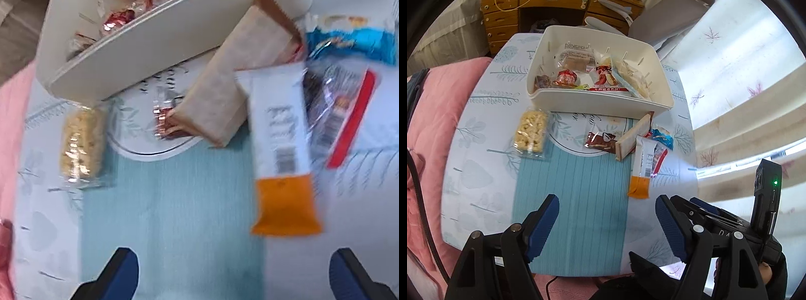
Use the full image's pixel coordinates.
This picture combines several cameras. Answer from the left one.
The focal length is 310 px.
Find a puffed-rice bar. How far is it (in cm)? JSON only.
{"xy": [82, 143], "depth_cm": 31.8}
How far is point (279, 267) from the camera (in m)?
0.23
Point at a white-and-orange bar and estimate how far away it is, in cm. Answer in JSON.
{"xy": [283, 155], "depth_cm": 21.8}
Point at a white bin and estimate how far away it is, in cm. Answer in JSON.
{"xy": [182, 34], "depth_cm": 25.8}
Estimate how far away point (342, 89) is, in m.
0.24
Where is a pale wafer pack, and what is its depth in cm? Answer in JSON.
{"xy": [228, 73], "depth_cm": 23.4}
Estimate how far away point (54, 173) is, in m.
0.38
